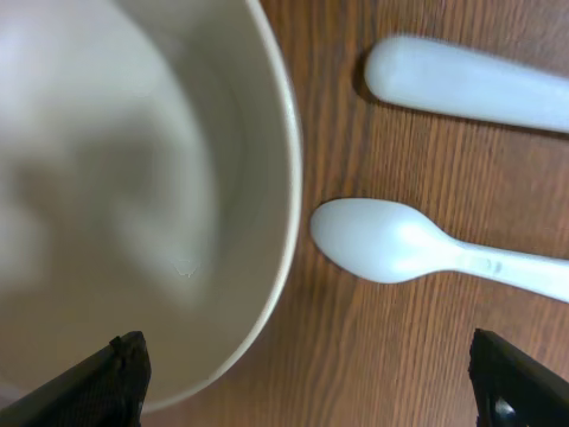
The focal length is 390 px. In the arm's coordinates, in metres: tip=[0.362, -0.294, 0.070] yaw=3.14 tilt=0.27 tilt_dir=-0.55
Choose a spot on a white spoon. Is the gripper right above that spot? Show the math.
White spoon: pixel (426, 75)
Where the gripper would land: (338, 253)
Offset right in the picture ≈ 0.028 m
Offset up in the picture ≈ 0.068 m
Picture right, in the arm's axes = (cos(yaw), sin(yaw)) = (cos(3.14), sin(3.14)) = (-1.000, 0.002)
Picture up, in the arm's axes = (-sin(yaw), cos(yaw)) = (-0.002, -1.000)
Move = offset right × picture right + offset up × picture up = 0.028 × (-1.000, 0.002) + 0.068 × (-0.002, -1.000) = (-0.028, -0.068) m
New position = tip + move = (0.362, -0.294) + (-0.028, -0.068) = (0.334, -0.362) m
Distance to move = √((-0.028)² + (-0.068)²) = 0.074 m
Lined up (within 0.02 m)? 0.074 ≥ 0.02, so no
